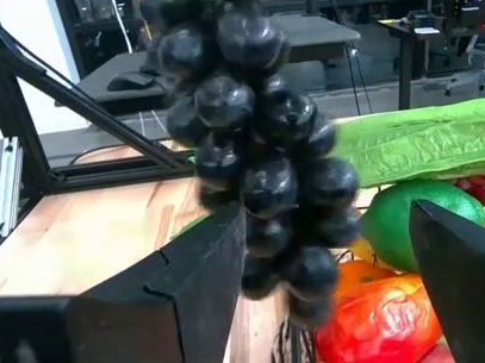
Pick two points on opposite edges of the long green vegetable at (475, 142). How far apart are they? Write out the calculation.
Real span: about 5.2 cm
Edges: (470, 101), (480, 174)
Apparent span = sqrt((480 - 470)^2 + (174 - 101)^2) = 74 px
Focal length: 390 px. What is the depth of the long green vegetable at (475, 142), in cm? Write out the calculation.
Distance = focal length * real span / apparent span = 390 * 5.2 / 74 = 27.4 cm
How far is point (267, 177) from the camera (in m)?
0.144
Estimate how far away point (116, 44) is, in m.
3.352
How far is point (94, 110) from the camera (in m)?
0.592
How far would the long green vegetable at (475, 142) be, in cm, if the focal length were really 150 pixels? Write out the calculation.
Distance = focal length * real span / apparent span = 150 * 5.2 / 74 = 10.5 cm
